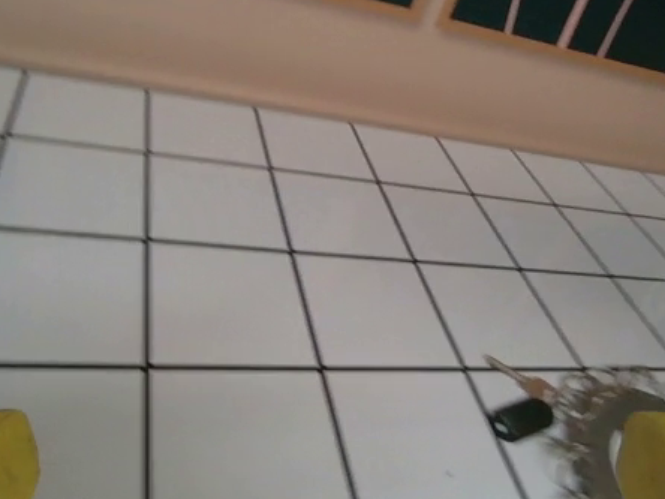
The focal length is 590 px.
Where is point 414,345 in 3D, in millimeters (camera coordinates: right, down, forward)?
(53, 62, 391)

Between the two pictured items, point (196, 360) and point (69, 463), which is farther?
point (196, 360)

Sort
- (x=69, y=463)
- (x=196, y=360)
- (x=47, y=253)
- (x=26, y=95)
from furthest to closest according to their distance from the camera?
(x=26, y=95)
(x=47, y=253)
(x=196, y=360)
(x=69, y=463)

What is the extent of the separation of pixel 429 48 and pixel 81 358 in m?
0.463

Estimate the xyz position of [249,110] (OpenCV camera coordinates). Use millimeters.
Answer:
(-79, -132, 554)

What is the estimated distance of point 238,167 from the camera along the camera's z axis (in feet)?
1.571

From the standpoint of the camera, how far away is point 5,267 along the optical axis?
1.094ft

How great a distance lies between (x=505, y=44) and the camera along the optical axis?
0.624m

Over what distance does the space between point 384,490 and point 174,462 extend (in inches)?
4.18

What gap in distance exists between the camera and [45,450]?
10.53 inches

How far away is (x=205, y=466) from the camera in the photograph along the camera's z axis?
0.939 feet

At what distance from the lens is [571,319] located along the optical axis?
466 millimetres

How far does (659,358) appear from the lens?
464 millimetres

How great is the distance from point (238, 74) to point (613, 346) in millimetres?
413

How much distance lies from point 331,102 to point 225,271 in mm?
299

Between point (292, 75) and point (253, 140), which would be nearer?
point (253, 140)

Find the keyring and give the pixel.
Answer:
(599, 405)

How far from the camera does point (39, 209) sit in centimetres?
37.5
